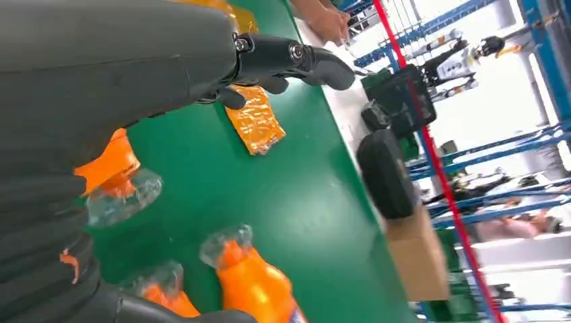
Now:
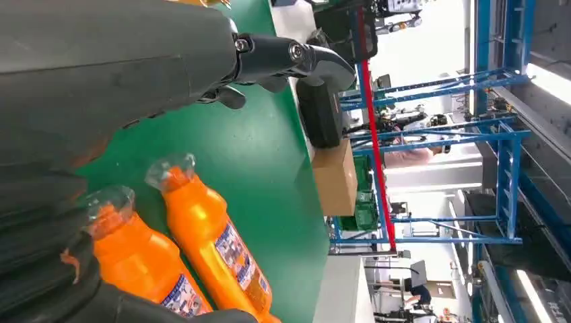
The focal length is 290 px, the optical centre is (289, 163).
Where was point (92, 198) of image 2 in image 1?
[137, 275]
